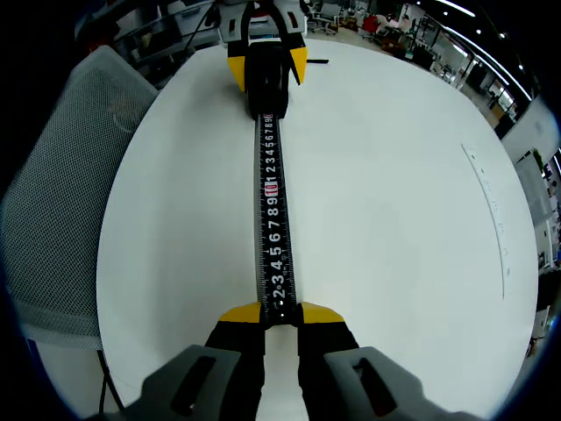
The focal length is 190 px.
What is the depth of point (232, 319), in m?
0.08
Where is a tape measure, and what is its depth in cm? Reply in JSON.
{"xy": [275, 250], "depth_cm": 12.7}
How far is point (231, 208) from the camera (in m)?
0.15
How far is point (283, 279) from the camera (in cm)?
11.9
